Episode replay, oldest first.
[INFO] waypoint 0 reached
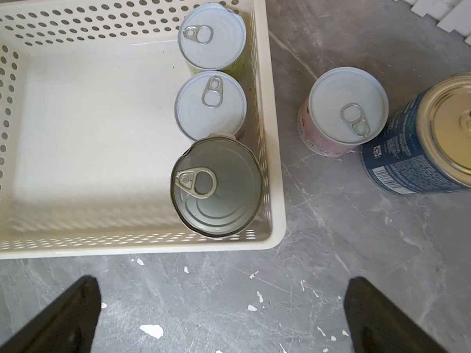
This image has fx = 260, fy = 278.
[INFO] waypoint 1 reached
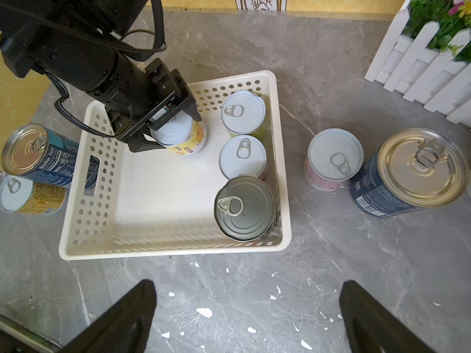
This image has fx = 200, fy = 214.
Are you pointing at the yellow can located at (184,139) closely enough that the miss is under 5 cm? no
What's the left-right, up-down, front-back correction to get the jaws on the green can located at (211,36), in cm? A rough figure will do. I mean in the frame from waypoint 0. left: 0 cm, up: 5 cm, forward: 24 cm
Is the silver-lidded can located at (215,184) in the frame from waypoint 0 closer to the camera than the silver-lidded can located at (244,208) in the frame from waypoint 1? yes
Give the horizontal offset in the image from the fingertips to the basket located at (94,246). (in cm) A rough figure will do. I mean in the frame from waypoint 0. left: 11 cm
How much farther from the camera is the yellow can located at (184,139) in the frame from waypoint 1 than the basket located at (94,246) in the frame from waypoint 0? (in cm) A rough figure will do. 8 cm
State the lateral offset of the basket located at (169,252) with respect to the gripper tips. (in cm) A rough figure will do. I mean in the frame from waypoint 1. left: 10 cm
